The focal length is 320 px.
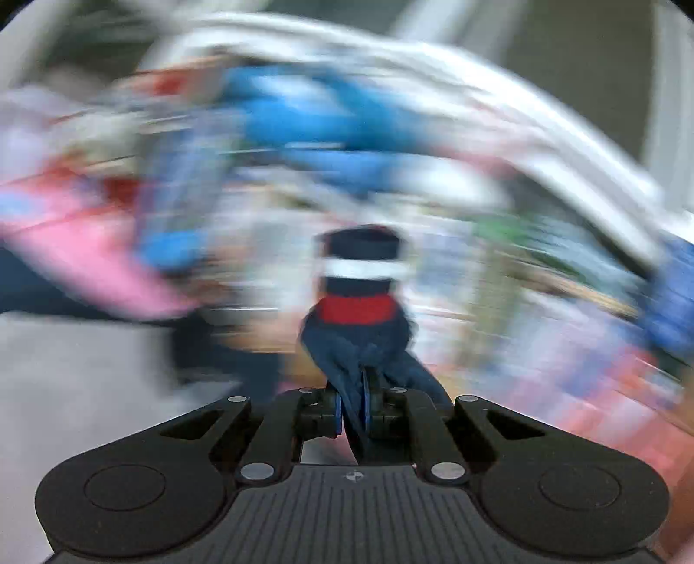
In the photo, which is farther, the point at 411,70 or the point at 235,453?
the point at 411,70

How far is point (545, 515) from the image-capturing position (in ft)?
0.124

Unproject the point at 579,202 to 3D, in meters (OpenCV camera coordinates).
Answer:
(0.400, -0.172, 0.458)

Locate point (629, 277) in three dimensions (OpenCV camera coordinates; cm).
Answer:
(50.7, -4.1, 43.9)

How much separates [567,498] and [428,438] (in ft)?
0.113

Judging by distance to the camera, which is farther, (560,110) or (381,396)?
(560,110)

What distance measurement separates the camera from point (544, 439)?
6.1cm

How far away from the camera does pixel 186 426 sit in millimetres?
70

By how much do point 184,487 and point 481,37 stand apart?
2.554 ft

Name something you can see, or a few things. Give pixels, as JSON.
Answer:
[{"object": "navy sleeve", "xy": [356, 347]}]

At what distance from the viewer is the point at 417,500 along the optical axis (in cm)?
4.7

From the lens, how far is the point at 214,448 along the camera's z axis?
0.060 metres

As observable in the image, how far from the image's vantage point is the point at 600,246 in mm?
449

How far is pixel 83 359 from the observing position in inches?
7.02

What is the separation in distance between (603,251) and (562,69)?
1.384ft

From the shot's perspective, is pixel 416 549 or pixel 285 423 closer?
pixel 416 549

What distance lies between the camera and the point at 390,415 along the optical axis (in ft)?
0.293

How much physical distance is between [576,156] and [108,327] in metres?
0.742
